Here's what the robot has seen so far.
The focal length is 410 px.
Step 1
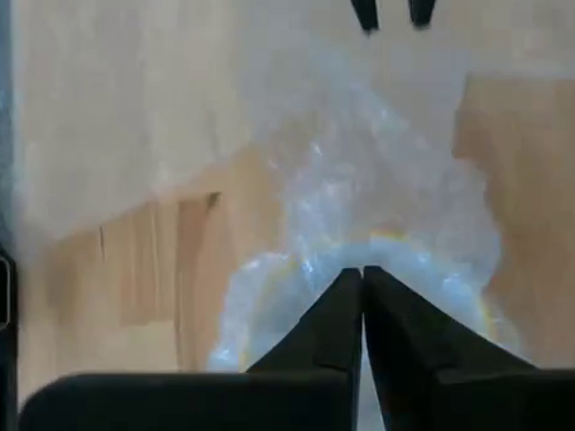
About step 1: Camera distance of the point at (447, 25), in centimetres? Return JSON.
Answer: {"answer_cm": 24.7}
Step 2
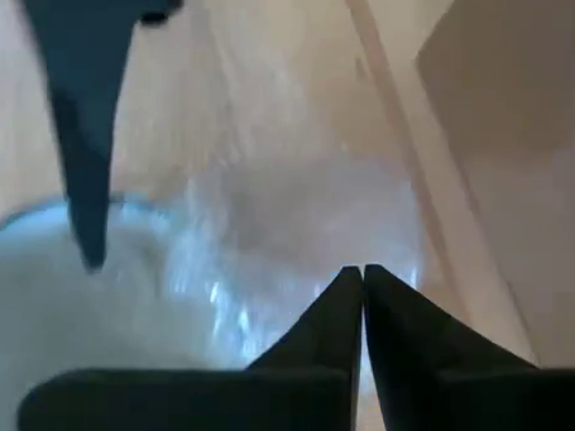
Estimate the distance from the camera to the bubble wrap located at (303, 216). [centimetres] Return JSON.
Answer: {"answer_cm": 24.4}
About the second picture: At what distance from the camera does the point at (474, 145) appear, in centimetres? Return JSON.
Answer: {"answer_cm": 24.8}
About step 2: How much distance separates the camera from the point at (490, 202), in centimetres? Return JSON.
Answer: {"answer_cm": 24.1}
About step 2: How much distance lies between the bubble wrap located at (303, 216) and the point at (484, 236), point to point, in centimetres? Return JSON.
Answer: {"answer_cm": 11.5}
